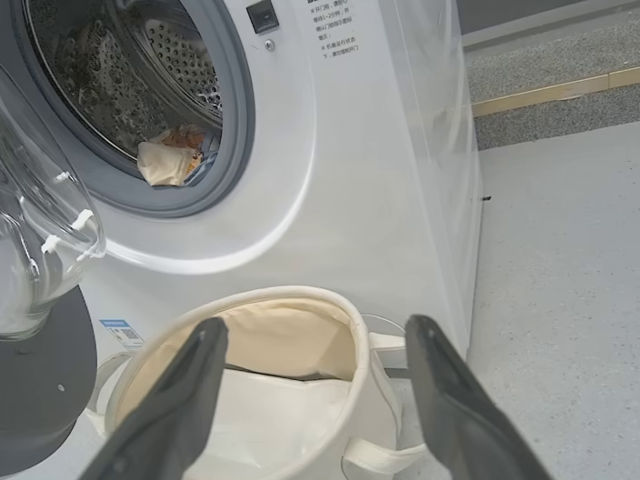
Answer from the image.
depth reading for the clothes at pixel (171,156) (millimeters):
593
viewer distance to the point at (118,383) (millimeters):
490
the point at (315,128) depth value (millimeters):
409
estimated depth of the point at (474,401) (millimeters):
78
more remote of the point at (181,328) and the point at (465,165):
point at (465,165)
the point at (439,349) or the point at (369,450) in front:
point at (439,349)
